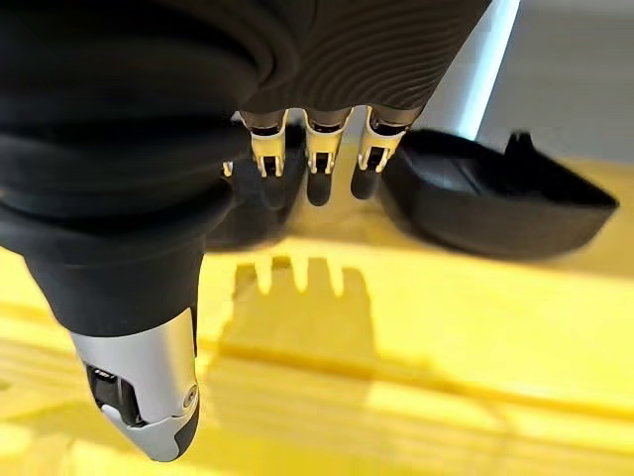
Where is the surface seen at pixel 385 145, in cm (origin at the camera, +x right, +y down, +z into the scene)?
(3.7, -4.8, 14.0)

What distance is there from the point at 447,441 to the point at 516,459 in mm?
28

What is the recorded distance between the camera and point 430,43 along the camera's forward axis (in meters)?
0.069

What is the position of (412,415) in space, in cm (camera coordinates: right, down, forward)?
(4.7, 6.9, 13.4)

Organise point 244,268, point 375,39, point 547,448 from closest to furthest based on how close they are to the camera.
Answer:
point 375,39
point 547,448
point 244,268

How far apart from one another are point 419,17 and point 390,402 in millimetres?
135

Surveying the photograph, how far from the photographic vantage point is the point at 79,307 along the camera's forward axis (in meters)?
0.063

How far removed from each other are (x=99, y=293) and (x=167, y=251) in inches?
0.63

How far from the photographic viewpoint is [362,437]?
0.452 ft

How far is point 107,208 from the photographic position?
0.051 meters

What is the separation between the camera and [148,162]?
47 millimetres

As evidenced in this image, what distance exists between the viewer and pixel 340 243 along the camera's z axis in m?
0.237

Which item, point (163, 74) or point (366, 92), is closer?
point (163, 74)

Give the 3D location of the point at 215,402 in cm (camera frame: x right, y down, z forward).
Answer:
(-4.1, 7.0, 14.8)

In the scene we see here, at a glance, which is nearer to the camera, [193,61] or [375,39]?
[193,61]

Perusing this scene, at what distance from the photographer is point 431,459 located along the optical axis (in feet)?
0.441

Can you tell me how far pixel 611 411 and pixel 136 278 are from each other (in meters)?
0.191

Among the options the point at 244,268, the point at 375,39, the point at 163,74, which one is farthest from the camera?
the point at 244,268

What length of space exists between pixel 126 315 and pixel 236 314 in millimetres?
107

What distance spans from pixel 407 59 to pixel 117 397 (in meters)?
0.107

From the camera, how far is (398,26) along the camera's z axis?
63mm

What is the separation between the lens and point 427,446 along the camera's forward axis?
13.4 centimetres
